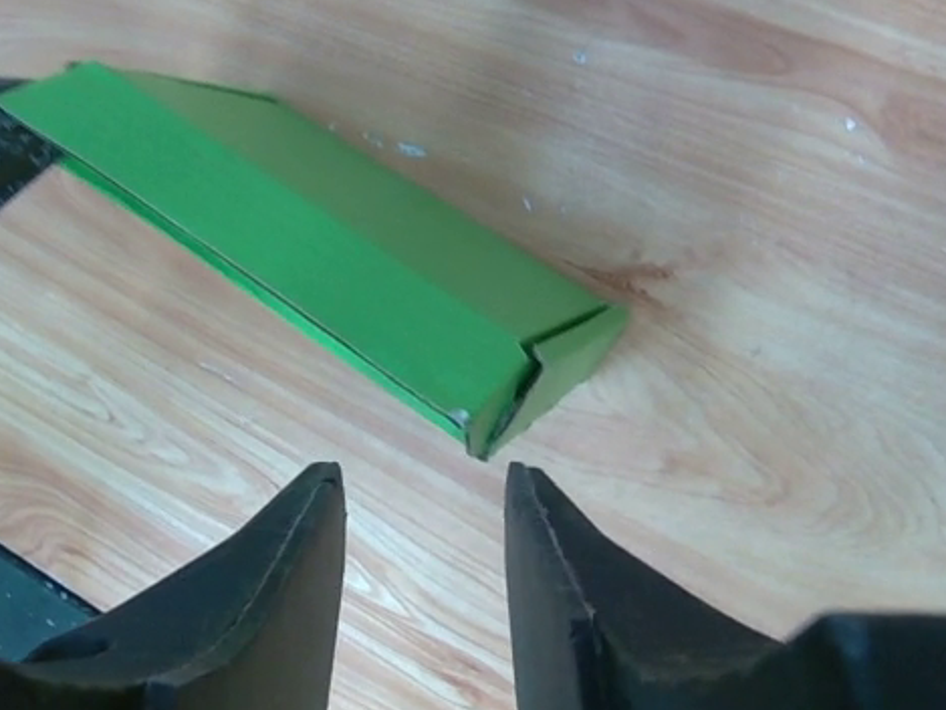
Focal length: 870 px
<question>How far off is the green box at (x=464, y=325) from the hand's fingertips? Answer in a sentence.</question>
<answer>The green box at (x=464, y=325) sits 3.9 cm from the gripper's fingertips.</answer>
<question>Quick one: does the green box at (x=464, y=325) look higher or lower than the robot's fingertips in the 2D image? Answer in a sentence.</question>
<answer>The green box at (x=464, y=325) is higher in the 2D image.</answer>
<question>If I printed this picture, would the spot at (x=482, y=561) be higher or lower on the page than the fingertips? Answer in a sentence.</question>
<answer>In the picture, the spot at (x=482, y=561) appears lower than the fingertips.</answer>
